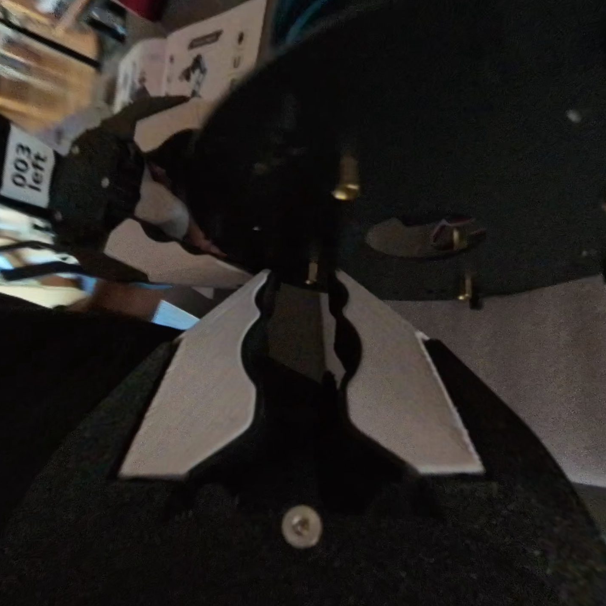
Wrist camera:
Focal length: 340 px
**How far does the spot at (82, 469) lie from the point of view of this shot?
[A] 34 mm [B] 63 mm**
B

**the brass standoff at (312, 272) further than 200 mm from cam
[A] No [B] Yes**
A

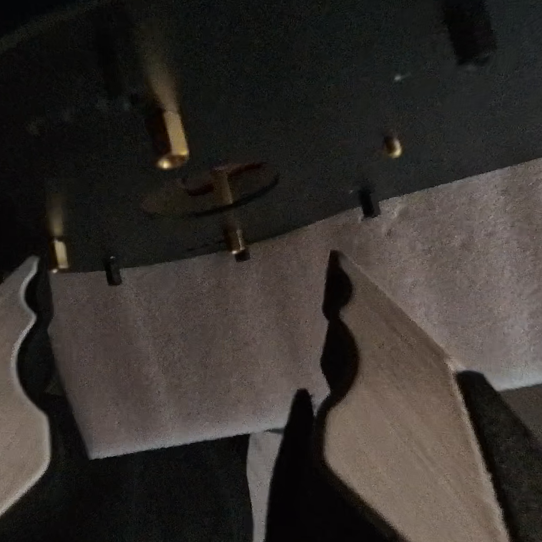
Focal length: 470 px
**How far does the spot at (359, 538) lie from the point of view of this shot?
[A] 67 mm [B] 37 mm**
A

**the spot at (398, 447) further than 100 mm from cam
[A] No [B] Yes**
A

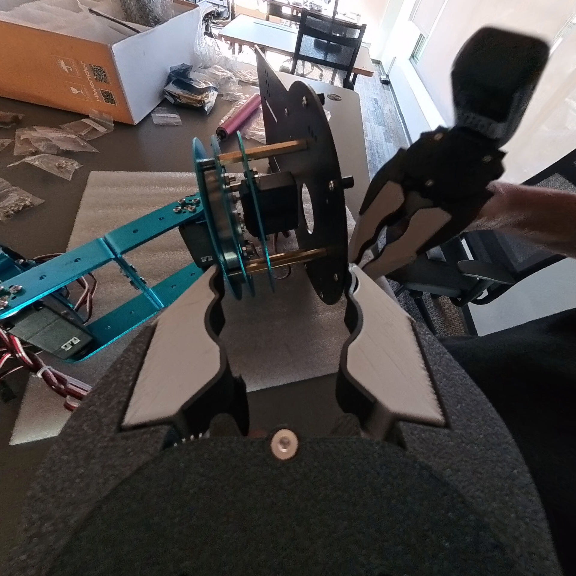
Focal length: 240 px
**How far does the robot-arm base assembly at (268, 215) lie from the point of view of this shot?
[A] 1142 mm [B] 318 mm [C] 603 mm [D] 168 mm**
D

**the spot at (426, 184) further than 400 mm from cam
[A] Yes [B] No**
B

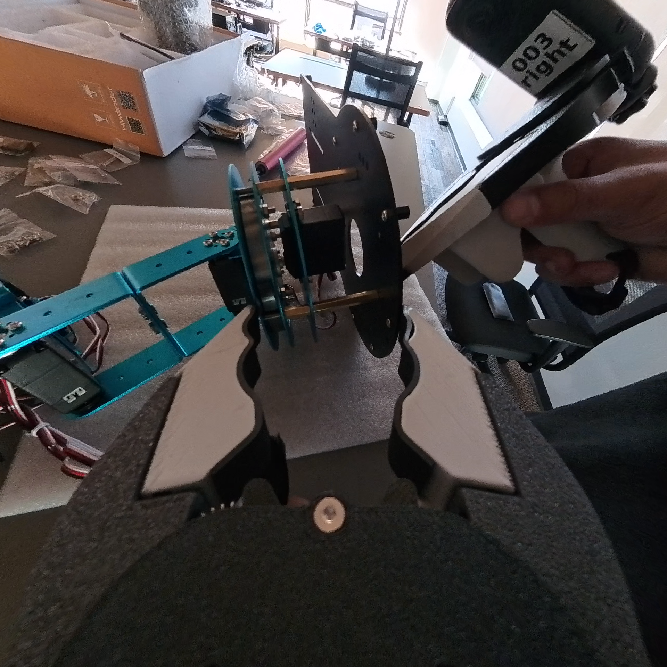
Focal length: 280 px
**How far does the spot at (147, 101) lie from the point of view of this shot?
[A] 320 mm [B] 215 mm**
A

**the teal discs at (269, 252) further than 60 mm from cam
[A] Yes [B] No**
A

